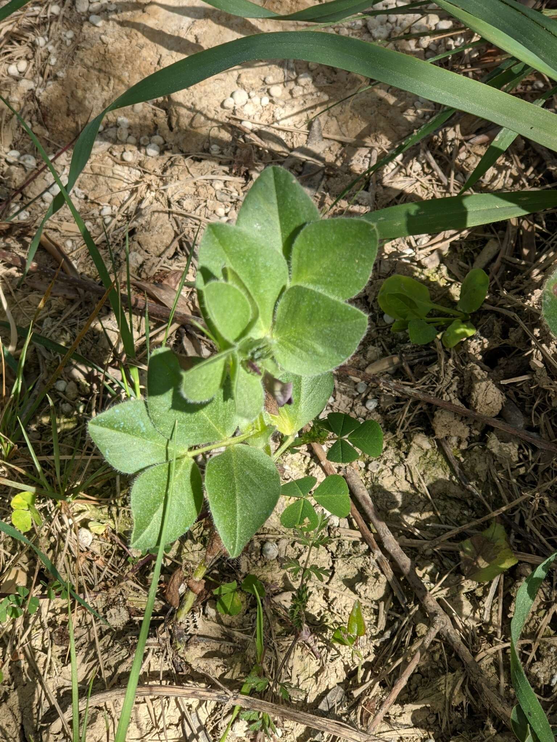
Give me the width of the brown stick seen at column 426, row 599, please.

Approximately 0.5 cm.

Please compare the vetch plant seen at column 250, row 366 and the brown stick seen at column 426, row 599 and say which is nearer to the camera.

The vetch plant.

